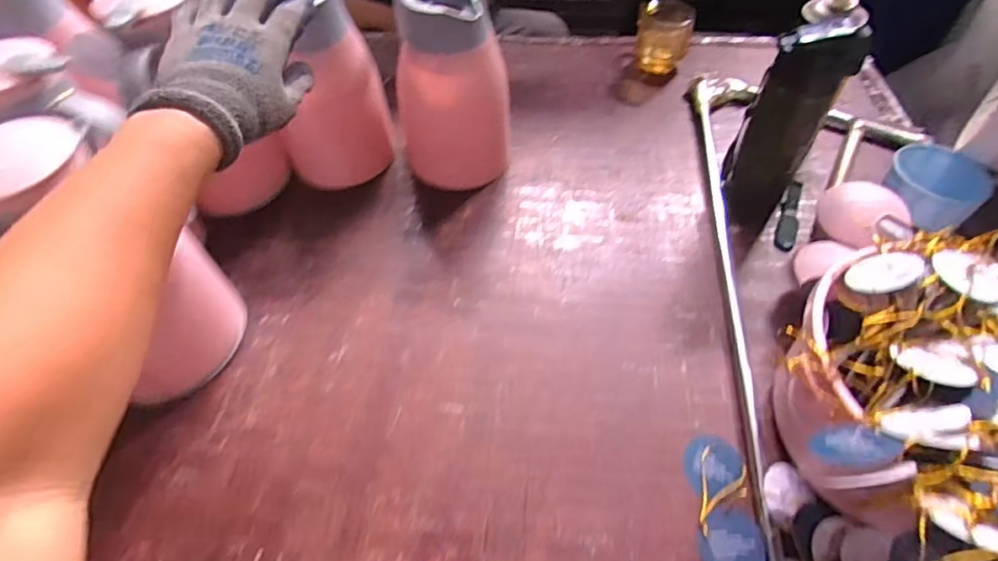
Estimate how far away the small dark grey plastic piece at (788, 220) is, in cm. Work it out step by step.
Edges: (797, 180), (782, 251)
Actual size ~ 8.9 cm
Size in the image = sqrt((797 - 782)**2 + (251 - 180)**2) = 73 px
Focal length ~ 540 px
Depth = focal length * actual size / size in the image = 540 * 8.9 / 73 = 65.8 cm
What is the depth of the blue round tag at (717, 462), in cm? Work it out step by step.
Edges: (711, 435), (711, 498)
Actual size ~ 5.6 cm
Size in the image = 498 - 435 = 63 px
Depth = focal length * actual size / size in the image = 540 * 5.6 / 63 = 48.0 cm
